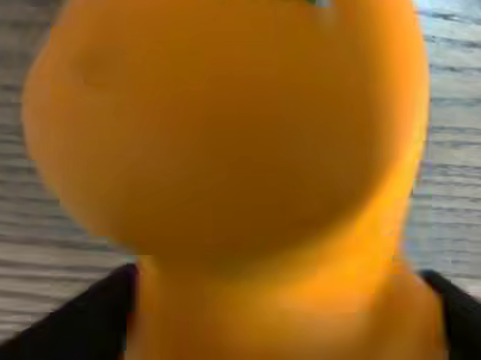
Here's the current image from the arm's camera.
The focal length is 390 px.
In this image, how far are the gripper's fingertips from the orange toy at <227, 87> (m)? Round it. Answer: 0.06 metres
